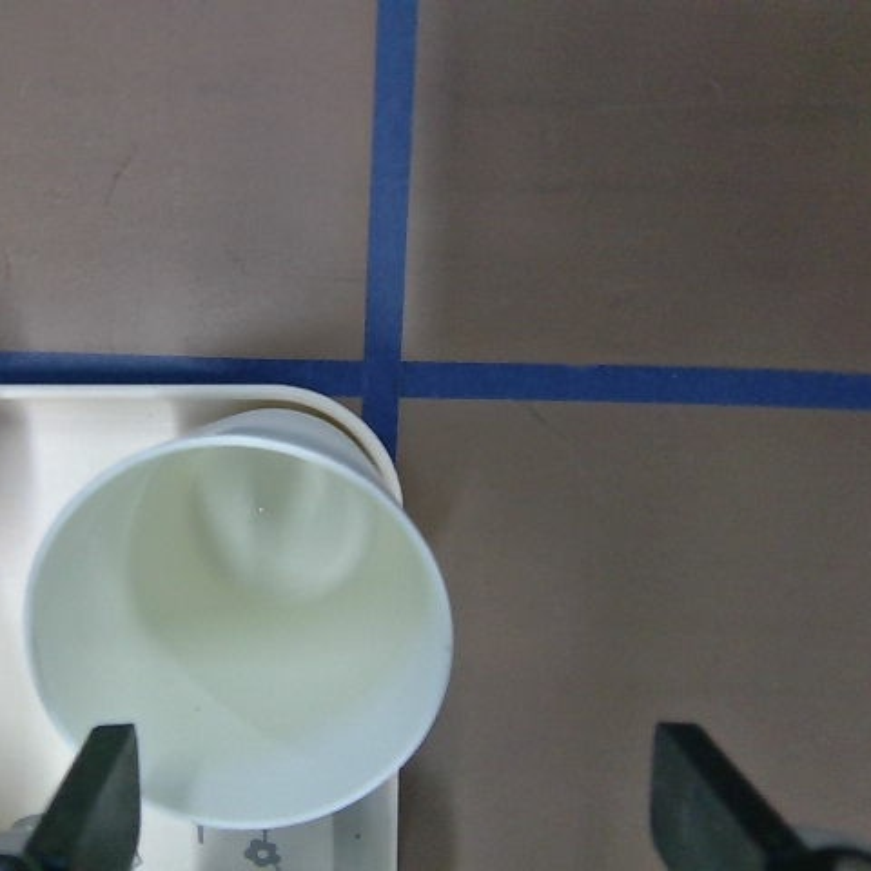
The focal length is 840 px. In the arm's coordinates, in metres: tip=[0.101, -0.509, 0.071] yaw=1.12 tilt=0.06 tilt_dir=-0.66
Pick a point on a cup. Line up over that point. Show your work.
Cup: at (238, 597)
Going straight down, the gripper lands at: (403, 740)
Gap right in the picture ≈ -0.042 m
Gap up in the picture ≈ 0.001 m
Picture right, in the arm's axes = (cos(yaw), sin(yaw)) = (cos(1.12), sin(1.12)) = (0.436, 0.900)
Picture up, in the arm's axes = (-sin(yaw), cos(yaw)) = (-0.900, 0.436)
Move = gap right × picture right + gap up × picture up = -0.042 × (0.436, 0.900) + 0.001 × (-0.900, 0.436) = (-0.019, -0.037) m
Goal = tip + move = (0.101, -0.509) + (-0.019, -0.037) = (0.082, -0.546) m
Length of the move = √((-0.019)² + (-0.037)²) = 0.042 m
Lined up already (within 0.02 m)? 0.042 ≥ 0.02, so no
